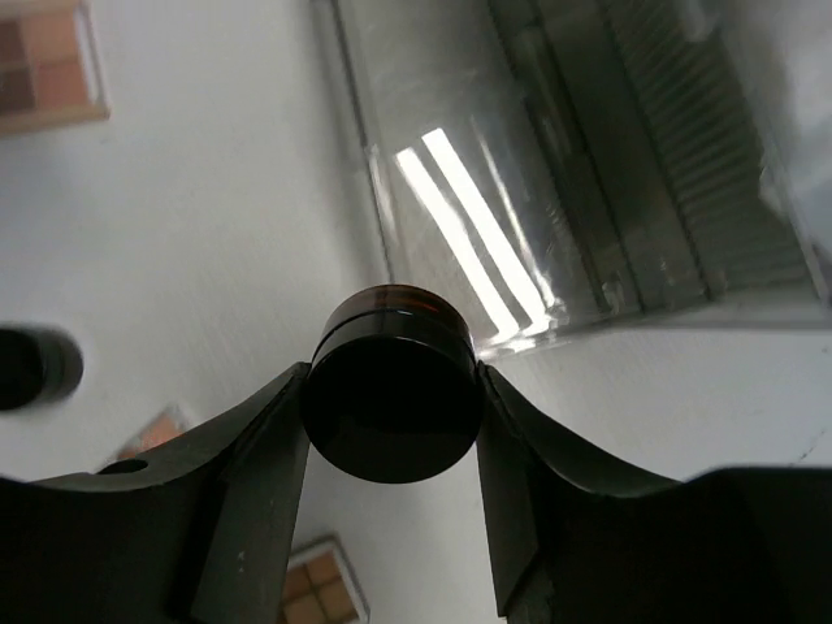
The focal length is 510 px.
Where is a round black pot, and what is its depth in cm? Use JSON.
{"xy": [391, 397], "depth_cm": 12.7}
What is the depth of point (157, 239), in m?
0.287
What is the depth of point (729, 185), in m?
0.164
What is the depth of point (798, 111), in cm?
13.9
